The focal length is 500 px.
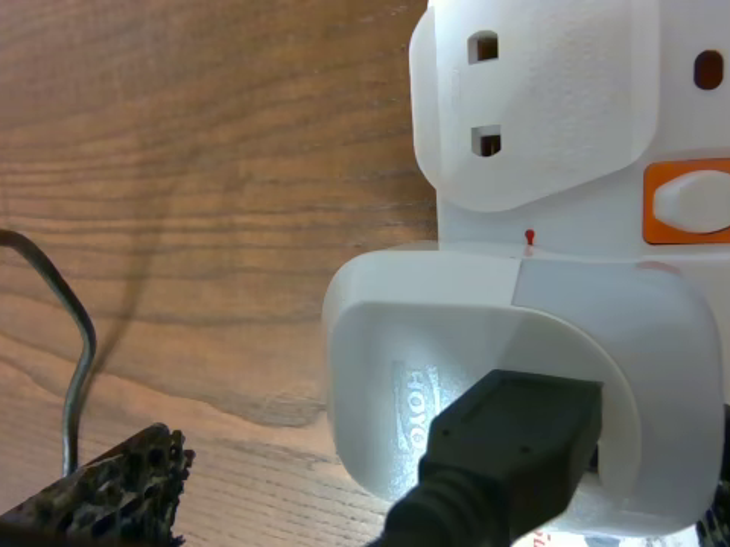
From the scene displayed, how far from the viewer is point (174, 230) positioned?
189 millimetres

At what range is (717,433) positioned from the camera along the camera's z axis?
0.064m

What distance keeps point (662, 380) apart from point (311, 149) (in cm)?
11.9

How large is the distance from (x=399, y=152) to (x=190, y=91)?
0.082m

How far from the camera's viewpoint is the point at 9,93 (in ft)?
0.736

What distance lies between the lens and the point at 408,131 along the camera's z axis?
137 mm

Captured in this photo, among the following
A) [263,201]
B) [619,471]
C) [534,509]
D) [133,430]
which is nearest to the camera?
[534,509]

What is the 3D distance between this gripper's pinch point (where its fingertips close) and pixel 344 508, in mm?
92

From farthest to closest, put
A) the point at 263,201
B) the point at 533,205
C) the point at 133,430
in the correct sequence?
the point at 133,430, the point at 263,201, the point at 533,205

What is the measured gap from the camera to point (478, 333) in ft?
0.241

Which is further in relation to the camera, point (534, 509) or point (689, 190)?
point (689, 190)

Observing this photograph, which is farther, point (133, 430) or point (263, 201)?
point (133, 430)

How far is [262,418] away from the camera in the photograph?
184 mm

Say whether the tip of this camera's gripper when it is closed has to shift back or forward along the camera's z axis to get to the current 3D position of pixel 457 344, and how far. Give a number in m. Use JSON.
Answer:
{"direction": "back", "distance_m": 0.019}

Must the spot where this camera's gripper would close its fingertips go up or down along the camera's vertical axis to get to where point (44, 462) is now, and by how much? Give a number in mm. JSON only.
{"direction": "down", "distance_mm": 62}

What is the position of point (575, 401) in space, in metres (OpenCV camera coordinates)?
(0.026, 0.016, 0.059)

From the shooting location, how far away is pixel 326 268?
158mm

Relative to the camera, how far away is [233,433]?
0.193 m

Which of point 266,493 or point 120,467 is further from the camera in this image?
point 266,493

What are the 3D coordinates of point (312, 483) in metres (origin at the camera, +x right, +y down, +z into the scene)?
(-0.018, 0.075, 0.177)

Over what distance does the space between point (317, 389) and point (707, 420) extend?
0.408 feet

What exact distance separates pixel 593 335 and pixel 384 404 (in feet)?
0.122

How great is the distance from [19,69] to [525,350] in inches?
9.62

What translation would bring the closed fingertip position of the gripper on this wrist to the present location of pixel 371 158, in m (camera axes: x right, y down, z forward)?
(-0.006, -0.068, 0.050)

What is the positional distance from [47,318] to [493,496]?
252 mm

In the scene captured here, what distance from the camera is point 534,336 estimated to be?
69 millimetres

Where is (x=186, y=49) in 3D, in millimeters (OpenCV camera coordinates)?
(-60, -76, 171)
